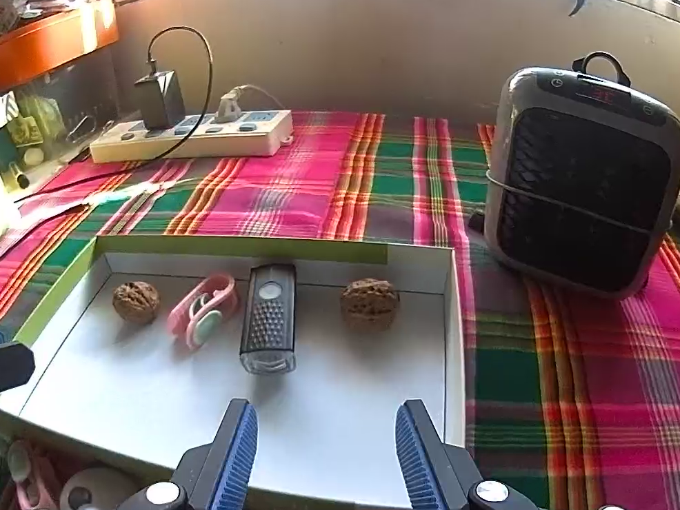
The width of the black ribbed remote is one inch.
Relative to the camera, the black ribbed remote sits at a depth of eight inches.
